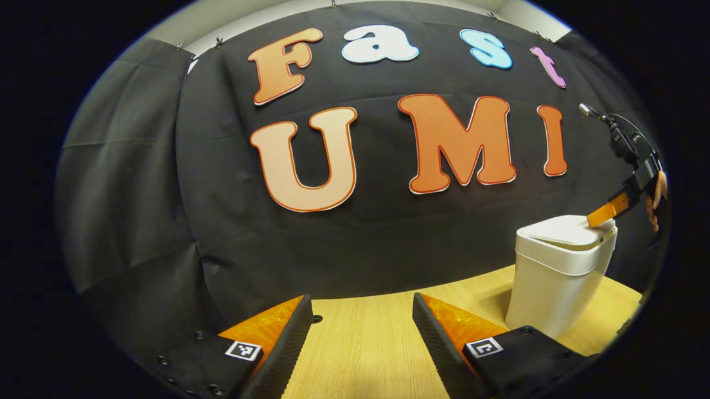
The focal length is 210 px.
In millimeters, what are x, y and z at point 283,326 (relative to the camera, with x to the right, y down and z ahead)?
(-41, 80, 90)

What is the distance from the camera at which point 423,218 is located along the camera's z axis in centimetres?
55.0

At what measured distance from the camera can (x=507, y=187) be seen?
0.503 m

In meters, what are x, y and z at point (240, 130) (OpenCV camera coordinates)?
(-0.368, -0.258, 0.555)

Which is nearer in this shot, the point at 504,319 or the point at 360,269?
the point at 504,319

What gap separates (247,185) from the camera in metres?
0.583

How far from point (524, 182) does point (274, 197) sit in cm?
78.5

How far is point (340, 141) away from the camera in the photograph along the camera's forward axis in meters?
0.528

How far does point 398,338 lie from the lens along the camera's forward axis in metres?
0.354

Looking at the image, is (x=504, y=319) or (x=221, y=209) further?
(x=221, y=209)

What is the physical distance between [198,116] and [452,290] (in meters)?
1.021

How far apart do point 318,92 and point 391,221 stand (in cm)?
47.1

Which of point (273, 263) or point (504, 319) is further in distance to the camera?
point (273, 263)

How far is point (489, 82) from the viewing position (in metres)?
0.449

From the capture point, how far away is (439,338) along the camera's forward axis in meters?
0.075

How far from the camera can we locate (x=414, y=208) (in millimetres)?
549

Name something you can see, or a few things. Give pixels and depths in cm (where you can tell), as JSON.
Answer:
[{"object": "wooden table", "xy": [361, 345], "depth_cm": 34.7}, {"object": "bin", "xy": [554, 281]}]

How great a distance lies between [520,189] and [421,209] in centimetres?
34.8
